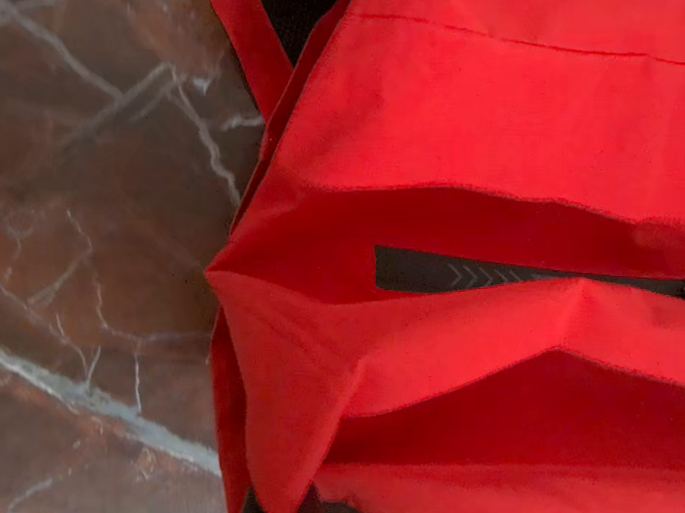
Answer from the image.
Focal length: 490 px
Q1. Camera distance of pixel (59,53)? [millimeters]
A1. 184

Q2. Looking at this photo, what's the depth of pixel (160,56)? [millimeters]
A2. 200

Q3. Tell me how far it is between pixel (89,218) and pixel (160,56). [millimeters]
A3. 72

Q4. So how far away from us is pixel (78,125) in this picture? [millimeters]
A4. 185

Q5. Pixel (138,18) — depth? [millimeters]
A5. 198

Q6. From this vantage point, how far off is pixel (149,429)? [millimeters]
A6. 189

Q7. What depth does the camera see pixel (89,218) at? [millimeters]
A7. 185

